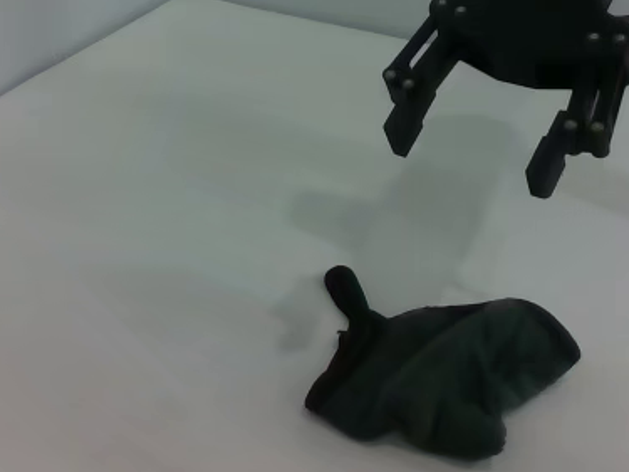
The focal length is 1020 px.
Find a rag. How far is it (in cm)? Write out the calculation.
Pixel: (445, 373)
Edges: (336, 351), (544, 389)
Span in the image = √((544 - 336)² + (389 - 351)²) = 211 px
Real span ≈ 10.0 cm
Distance = focal length × real span / span in the image = 1020 × 10.0 / 211 = 48.3 cm
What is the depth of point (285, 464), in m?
0.437
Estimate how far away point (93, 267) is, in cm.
55.4
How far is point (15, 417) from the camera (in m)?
0.444
